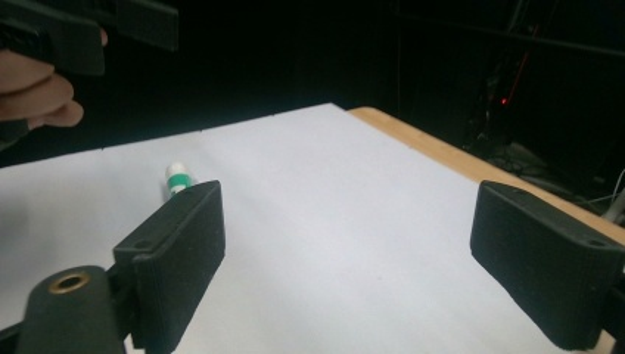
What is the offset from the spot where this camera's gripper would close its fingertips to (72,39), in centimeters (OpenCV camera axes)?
(-11.4, -6.7, 2.7)

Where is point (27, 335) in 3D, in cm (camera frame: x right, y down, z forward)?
(-4.0, 2.2, 4.5)

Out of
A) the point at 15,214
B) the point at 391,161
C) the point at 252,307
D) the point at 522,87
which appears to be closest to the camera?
the point at 252,307

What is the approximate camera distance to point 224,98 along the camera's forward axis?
114.0cm

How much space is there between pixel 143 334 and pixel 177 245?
18 millimetres

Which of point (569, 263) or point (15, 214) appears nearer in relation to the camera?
point (569, 263)

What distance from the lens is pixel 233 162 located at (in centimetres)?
41.1

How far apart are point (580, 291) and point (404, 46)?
58.33 inches

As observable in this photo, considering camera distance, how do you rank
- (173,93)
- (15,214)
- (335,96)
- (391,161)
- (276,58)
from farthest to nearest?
(335,96) → (276,58) → (173,93) → (391,161) → (15,214)

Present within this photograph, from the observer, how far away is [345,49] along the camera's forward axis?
135.3 centimetres

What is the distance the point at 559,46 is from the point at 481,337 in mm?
1004

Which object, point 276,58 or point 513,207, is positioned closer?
point 513,207

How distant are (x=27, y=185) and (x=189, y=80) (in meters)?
0.78

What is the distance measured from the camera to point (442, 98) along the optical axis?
1.46 metres

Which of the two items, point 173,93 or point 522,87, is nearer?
point 173,93

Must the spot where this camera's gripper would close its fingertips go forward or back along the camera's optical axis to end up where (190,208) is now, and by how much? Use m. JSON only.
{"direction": "back", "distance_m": 0.036}

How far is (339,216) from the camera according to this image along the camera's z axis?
338 millimetres

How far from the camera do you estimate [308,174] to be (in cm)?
40.0

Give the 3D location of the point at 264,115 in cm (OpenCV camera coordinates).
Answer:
(-19.3, -24.2, 127.1)

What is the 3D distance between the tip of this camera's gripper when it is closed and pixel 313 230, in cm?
20.8

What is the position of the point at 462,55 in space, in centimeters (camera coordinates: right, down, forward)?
(63.3, -51.7, 135.6)

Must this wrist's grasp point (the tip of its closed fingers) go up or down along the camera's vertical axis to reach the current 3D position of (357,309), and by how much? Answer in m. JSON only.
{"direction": "down", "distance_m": 0.095}

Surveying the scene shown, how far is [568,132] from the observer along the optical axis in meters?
1.56

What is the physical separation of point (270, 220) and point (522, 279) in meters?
0.27

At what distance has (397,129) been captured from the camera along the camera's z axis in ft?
1.91

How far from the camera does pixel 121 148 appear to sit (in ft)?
1.38

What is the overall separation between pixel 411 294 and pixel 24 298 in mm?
292
